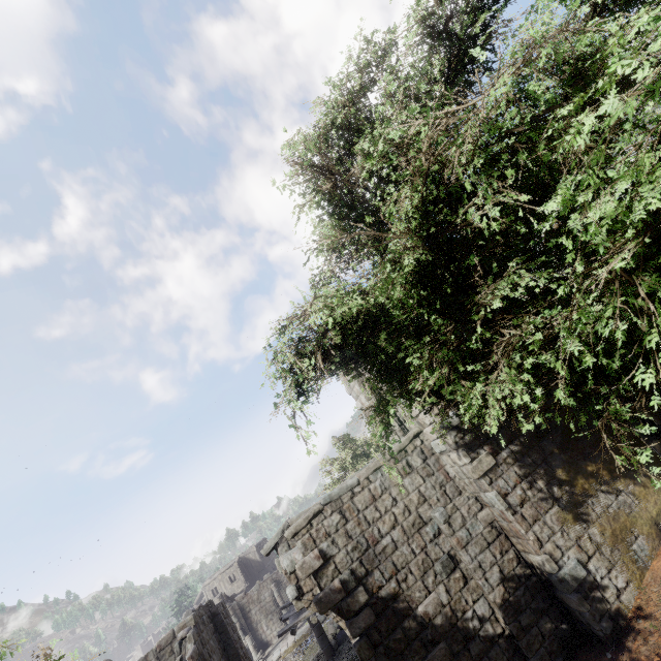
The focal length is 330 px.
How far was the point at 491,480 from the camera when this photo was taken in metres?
8.56

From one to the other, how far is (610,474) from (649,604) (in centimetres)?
271

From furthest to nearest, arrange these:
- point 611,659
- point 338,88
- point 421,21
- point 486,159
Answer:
1. point 611,659
2. point 338,88
3. point 421,21
4. point 486,159

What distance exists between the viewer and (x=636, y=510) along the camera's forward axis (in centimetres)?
841

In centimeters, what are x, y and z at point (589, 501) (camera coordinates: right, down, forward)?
(662, 438, 846)

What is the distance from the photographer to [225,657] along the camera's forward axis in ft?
47.0

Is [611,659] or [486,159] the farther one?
[611,659]

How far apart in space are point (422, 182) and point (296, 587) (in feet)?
41.5

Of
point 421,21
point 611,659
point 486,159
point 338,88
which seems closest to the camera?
point 486,159

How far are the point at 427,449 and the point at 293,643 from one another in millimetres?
26254

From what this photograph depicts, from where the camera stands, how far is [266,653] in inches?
1128

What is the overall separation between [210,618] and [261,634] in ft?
69.4

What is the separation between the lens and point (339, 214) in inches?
240

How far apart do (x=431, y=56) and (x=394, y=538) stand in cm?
1057

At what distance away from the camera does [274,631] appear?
3025 centimetres

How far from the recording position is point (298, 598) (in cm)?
1099

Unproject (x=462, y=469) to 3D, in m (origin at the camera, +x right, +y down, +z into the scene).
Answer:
(3.67, 3.87, 9.20)

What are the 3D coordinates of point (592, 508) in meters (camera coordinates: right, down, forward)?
(6.65, 4.52, 8.39)

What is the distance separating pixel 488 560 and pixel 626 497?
3.94 meters

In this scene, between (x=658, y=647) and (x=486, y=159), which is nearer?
(x=486, y=159)

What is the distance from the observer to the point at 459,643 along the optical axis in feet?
26.2

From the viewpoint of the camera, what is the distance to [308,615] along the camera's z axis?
1493 centimetres

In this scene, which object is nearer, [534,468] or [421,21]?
[421,21]
